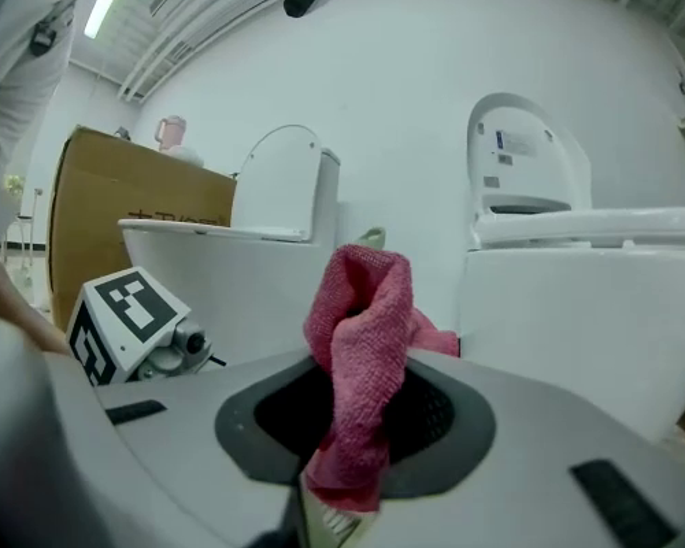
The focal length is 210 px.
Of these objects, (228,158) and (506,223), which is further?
(228,158)

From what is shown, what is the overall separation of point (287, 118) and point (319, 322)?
120.0cm

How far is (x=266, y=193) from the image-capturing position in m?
0.66

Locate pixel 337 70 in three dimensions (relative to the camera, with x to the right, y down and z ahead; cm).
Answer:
(-4.2, -105.1, 77.6)

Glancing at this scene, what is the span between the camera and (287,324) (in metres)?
0.57

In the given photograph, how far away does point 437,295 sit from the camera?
0.73 meters

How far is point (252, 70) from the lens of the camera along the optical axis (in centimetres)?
98.9

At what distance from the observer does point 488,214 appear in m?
0.45

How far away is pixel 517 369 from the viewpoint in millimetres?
242

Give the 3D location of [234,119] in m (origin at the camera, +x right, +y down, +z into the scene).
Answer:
(-0.721, -0.975, 1.044)

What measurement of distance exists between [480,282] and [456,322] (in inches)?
15.56

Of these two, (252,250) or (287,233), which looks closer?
(252,250)

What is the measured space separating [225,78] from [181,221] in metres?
1.49

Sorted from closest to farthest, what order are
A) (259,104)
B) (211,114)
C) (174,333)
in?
(174,333) → (259,104) → (211,114)

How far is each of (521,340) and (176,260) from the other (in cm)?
55.0

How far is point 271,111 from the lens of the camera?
93.3 centimetres

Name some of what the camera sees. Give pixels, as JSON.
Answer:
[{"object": "cloth", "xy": [359, 340]}]

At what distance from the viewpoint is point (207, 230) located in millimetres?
321
